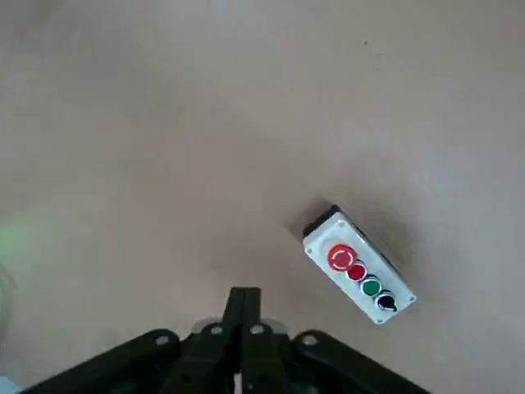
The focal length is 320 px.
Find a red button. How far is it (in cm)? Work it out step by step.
Position in the image: (341, 254)
Opposite edges: (331, 267), (350, 247)
Apparent size = √((350 − 331)² + (267 − 247)²) = 28 px
Physical size ≈ 3.7 cm
Distance = focal length × physical size / apparent size = 320 × 3.7 / 28 = 42.3 cm
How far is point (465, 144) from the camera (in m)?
0.449
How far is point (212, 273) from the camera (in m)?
0.538
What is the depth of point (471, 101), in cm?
43.1
